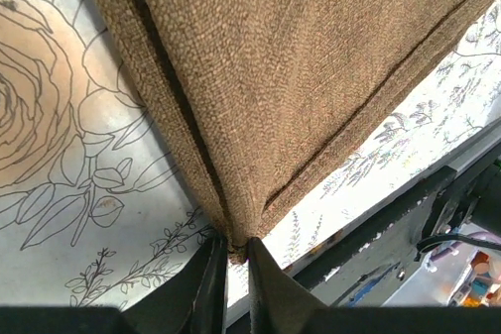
<question>If I wanted my jaws lined up with the fabric at (x=282, y=39), how far would I slide sideways? [millimeters]</question>
<answer>Seen from the wrist camera, the fabric at (x=282, y=39) is offset from the fingertips by 14 millimeters to the right.</answer>
<question>If the end effector travels 48 millimeters straight along where it's pointed, does it stop short of the fabric at (x=282, y=39)? Write 1 for yes and 0 for no.</question>
<answer>0</answer>
